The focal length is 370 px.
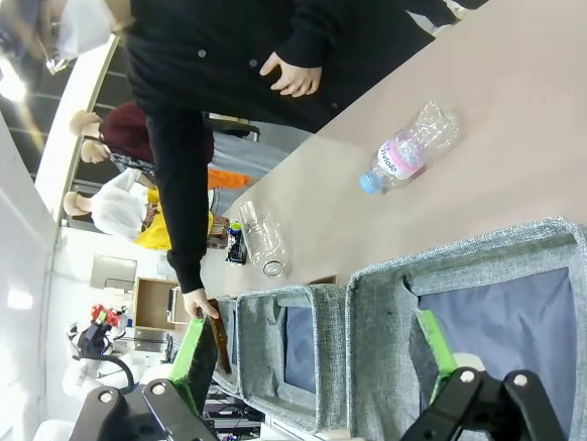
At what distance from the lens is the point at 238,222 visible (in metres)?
1.102

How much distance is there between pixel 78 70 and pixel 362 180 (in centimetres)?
451.4

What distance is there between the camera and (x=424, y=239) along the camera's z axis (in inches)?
17.71

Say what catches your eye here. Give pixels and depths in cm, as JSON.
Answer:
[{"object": "small black can", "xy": [235, 243], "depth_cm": 105.7}]

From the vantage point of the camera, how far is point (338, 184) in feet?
2.166

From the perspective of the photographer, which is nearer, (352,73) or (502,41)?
(502,41)

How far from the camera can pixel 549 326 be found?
27.0cm

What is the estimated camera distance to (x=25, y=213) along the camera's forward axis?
3480 millimetres

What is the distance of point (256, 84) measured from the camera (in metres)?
0.702

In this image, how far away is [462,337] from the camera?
0.361 m

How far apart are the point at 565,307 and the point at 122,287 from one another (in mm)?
5409

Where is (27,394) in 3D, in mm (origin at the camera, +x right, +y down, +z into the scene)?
(-2989, 1914, 3007)

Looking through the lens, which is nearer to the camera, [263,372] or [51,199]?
[263,372]

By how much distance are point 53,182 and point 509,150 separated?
5.644 m

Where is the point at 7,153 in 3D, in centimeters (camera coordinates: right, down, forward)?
(-287.8, -68.0, 286.2)

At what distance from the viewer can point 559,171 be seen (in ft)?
0.946

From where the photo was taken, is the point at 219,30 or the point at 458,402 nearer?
the point at 458,402

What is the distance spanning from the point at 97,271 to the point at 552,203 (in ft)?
18.176
